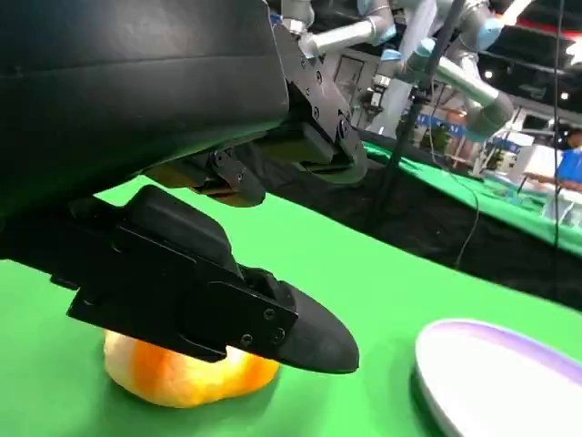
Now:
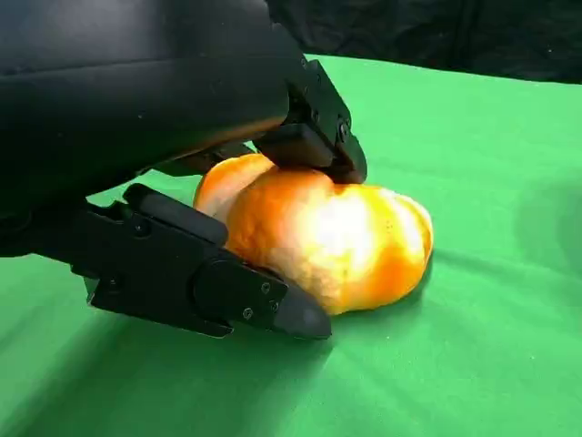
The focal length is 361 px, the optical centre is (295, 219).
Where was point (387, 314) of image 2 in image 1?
[251, 404]
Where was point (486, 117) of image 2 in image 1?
[370, 276]
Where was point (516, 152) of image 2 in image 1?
[380, 307]
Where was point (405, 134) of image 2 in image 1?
[307, 275]
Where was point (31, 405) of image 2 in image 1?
out of view
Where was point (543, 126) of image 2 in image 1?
[407, 291]
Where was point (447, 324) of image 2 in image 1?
[290, 418]
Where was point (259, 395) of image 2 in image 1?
out of view
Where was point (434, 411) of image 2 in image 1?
out of view
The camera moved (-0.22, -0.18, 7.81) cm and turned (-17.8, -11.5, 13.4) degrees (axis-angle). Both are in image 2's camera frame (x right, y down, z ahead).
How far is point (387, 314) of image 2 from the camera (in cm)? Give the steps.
Same point in image 1: (251, 404)
Lens distortion: small
Corrected for the turn = (251, 404) rotated by (17.8, 11.5, -13.4) degrees = (352, 276)
Disparity in y = 276 - 314 = -38 px
Pixels from centre = 276 - 219 = 57 px
Depth = (focal length * move down - pixels from centre * move ahead) / disparity = (361 * (-0.18) - 57 * 7.81) / (-38) = (-64.98 - 445.17) / (-38) = -510.15 / (-38) = 13.4 cm
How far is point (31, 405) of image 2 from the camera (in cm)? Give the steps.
Same point in image 1: out of view, so can't triangulate
Depth by eye ~ 11.6 cm
